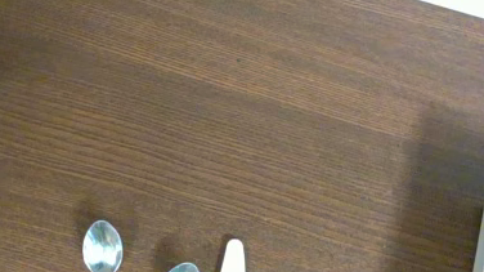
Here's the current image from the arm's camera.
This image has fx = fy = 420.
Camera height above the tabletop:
30.8 cm
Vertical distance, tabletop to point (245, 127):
0.0 cm
